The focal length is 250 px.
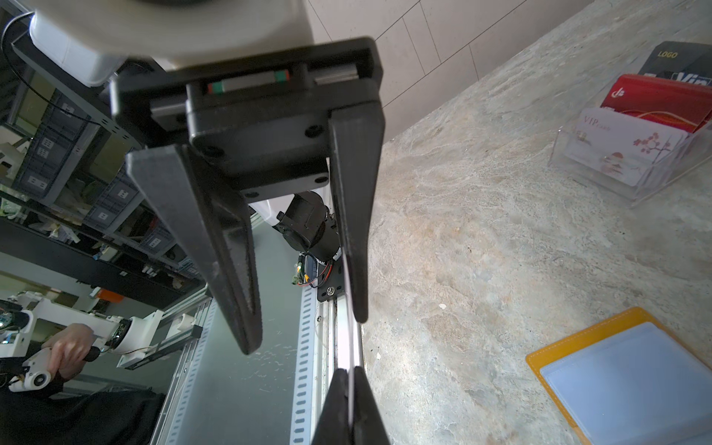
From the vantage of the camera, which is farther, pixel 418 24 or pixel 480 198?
pixel 418 24

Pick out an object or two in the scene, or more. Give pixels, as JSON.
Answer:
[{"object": "clear tiered stand", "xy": [601, 181]}]

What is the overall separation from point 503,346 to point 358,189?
0.28 meters

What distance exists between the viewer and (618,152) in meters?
0.27

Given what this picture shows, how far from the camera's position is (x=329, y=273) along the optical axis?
1.564ft

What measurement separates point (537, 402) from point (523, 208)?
216 millimetres

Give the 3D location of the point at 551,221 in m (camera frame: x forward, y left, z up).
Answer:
(0.306, -0.256, 0.021)

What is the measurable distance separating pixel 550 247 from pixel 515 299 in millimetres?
71

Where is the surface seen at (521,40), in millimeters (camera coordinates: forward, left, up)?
(531, -379, 397)

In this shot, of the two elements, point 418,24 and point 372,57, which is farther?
point 418,24

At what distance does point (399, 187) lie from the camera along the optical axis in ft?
1.66

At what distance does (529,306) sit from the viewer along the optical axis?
276mm

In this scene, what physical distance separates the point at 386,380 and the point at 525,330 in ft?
0.57

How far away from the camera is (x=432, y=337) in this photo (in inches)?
12.71

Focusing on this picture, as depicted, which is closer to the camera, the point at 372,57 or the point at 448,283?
the point at 372,57

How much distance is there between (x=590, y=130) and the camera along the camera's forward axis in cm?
29.4

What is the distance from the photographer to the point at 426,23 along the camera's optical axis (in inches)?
20.19

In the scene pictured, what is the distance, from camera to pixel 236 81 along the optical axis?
0.09m
